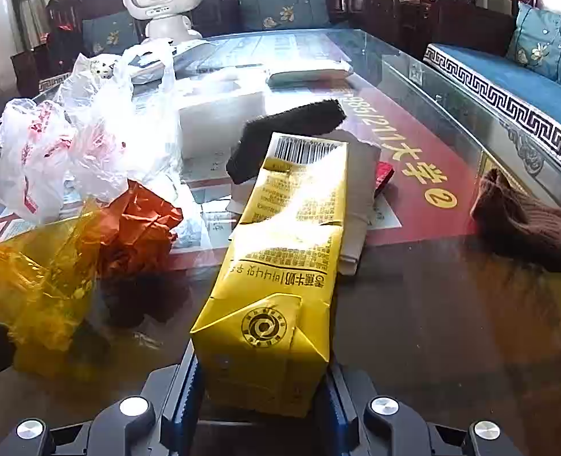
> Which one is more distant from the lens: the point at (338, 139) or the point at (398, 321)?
point at (338, 139)
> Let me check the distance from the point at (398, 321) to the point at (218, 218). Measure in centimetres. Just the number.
12.8
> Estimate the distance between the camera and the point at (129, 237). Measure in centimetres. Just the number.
16.0
